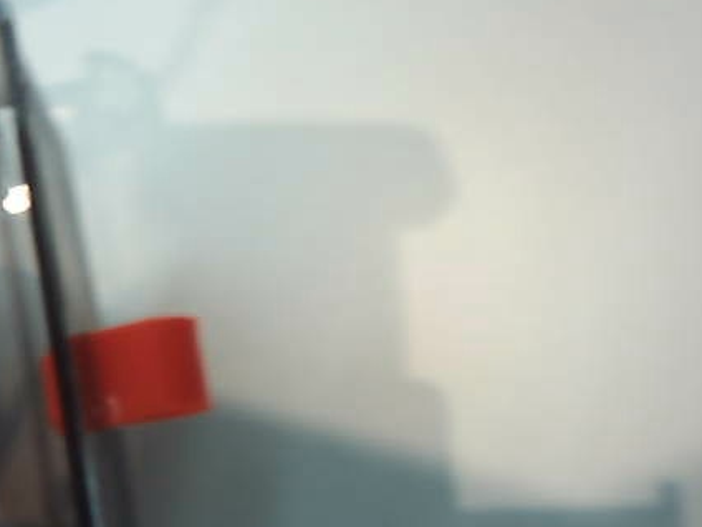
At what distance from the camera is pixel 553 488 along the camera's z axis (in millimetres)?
184

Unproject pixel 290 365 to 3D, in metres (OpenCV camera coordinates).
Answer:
(-0.015, 0.026, 0.187)

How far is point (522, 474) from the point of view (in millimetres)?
184

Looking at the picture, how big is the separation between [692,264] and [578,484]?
6.8 cm

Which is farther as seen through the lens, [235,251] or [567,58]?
[567,58]

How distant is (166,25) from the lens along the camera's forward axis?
214 millimetres

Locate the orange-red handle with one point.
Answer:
(129,375)

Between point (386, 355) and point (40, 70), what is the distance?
0.12 meters

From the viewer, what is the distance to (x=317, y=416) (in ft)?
0.60

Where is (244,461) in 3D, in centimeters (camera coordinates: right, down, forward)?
(-2.6, 4.8, 17.9)

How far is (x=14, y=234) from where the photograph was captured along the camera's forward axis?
0.625 feet

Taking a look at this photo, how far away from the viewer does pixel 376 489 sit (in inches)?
7.08

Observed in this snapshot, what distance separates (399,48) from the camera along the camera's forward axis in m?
0.22

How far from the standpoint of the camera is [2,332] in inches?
7.19

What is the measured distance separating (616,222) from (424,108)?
61 mm

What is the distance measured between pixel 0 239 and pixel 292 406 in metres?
0.09
